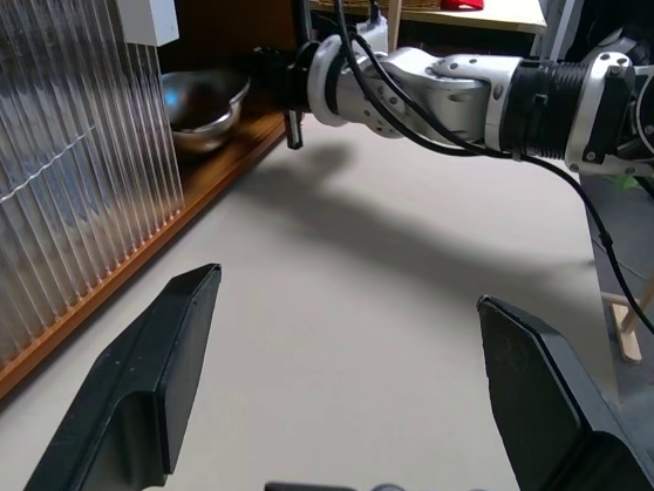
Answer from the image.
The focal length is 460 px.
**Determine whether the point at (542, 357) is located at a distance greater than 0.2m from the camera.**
no

